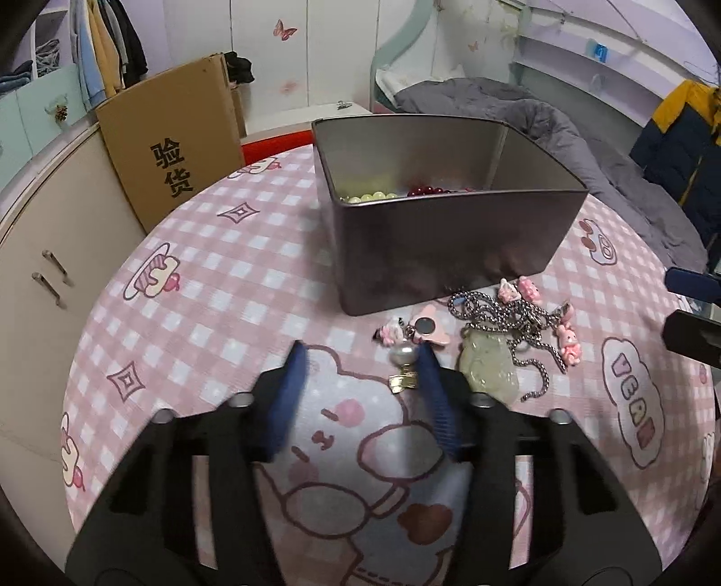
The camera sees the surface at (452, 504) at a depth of 8.1 cm.
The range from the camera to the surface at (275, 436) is 6.8 cm.
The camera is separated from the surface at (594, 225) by 20.2 cm.
